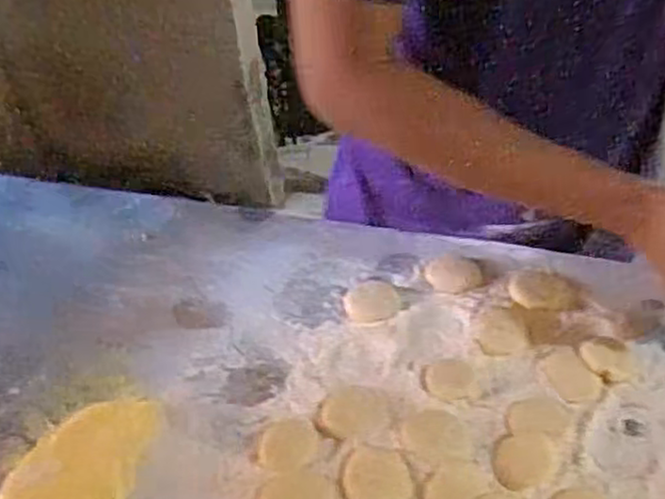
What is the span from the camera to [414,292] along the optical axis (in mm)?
716

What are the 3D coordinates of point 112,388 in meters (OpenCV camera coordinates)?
(-0.202, 0.128, 0.668)

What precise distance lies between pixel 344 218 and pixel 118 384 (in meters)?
0.30

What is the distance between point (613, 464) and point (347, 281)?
308 millimetres

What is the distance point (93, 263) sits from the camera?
77.4 cm

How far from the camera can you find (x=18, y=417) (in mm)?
653

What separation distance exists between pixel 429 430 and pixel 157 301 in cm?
30.9

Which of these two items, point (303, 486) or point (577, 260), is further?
point (577, 260)

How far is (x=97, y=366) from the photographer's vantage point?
0.69 meters

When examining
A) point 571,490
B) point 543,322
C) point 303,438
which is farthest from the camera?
point 543,322

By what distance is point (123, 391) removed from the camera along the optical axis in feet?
2.18

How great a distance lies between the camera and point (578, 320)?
2.212 ft

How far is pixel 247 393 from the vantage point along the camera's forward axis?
66.0 centimetres

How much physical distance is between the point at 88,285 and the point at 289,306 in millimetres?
208

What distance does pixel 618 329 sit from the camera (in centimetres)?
66.4

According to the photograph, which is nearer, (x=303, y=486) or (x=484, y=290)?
(x=303, y=486)

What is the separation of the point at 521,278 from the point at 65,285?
46.7 cm

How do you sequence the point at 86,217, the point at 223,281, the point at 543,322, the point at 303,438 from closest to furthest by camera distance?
the point at 303,438 < the point at 543,322 < the point at 223,281 < the point at 86,217

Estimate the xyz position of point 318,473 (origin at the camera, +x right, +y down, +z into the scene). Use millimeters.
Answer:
(-12, 185, 587)

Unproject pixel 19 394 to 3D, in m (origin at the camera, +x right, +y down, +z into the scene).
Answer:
(-0.288, 0.134, 0.674)

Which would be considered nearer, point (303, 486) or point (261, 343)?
point (303, 486)

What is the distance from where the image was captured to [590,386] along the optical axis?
2.050ft

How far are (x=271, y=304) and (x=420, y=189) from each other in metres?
0.21
